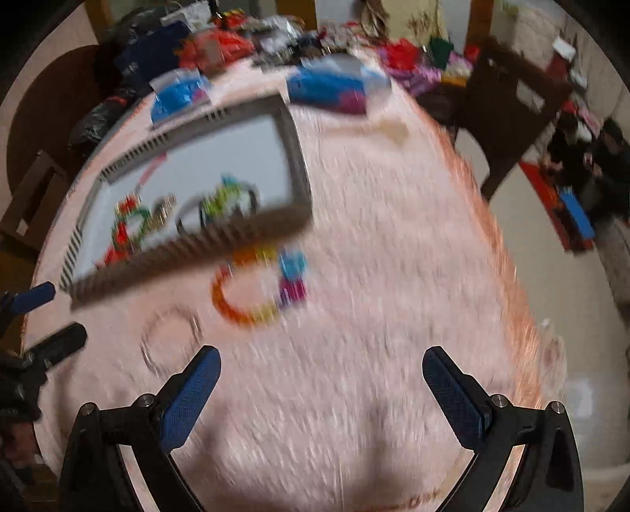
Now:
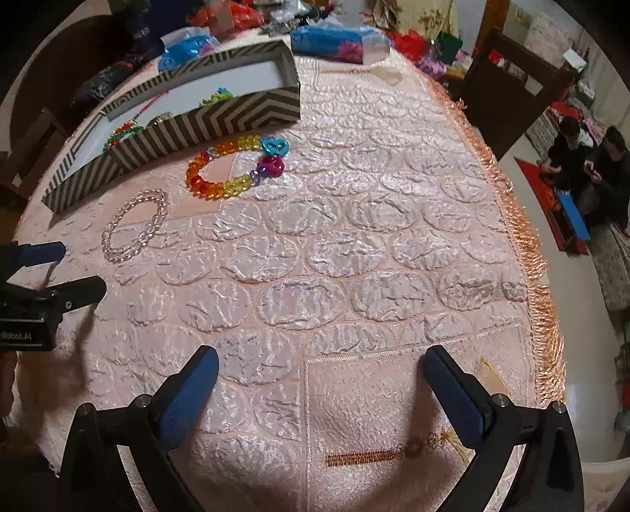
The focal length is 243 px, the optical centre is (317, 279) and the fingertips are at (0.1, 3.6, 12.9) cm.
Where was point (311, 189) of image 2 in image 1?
[333, 318]
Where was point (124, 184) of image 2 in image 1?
[146, 287]
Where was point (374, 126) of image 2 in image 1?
[386, 222]
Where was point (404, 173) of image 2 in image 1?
[416, 287]
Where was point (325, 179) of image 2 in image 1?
[345, 304]
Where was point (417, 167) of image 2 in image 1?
[428, 276]
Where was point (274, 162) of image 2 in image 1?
[295, 284]
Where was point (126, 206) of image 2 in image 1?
[156, 318]
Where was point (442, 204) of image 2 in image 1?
[448, 318]
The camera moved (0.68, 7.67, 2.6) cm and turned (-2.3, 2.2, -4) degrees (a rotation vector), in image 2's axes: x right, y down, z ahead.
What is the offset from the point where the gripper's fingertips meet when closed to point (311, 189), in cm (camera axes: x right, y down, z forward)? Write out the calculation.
Same point in image 1: (333, 318)
Lens distortion: small
With the camera's turn undone = (333, 318) rotated by (2.3, -2.2, 4) degrees = (321, 309)
Shift in y = 309 - 189 = 120 px
Pixels from centre = 309 - 279 = 30 px
Depth = (focal length * move down - pixels from centre * move ahead) / shift = (243 * 7.67 - 30 * 2.6) / 120 = (1863.81 - 78) / 120 = 1785.81 / 120 = 14.9 cm
Right of the camera: about -0.4 cm
Down from the camera: about -5.7 cm
Offset = (right, down, depth) - fingertips = (-0.4, -5.7, 14.9) - (0.1, 3.6, 12.9) = (-0.5, -9.3, 2.0) cm
Between the fingers? no
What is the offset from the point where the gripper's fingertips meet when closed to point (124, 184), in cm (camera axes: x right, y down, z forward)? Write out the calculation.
Same point in image 1: (146, 287)
Lens distortion: too large to triangulate
Depth by eye: about 16.0 cm
Right of the camera: about -17.9 cm
Down from the camera: about -8.8 cm
Offset = (right, down, depth) - fingertips = (-17.9, -8.8, 16.0) - (0.1, 3.6, 12.9) = (-18.0, -12.4, 3.1) cm
Between the fingers? no
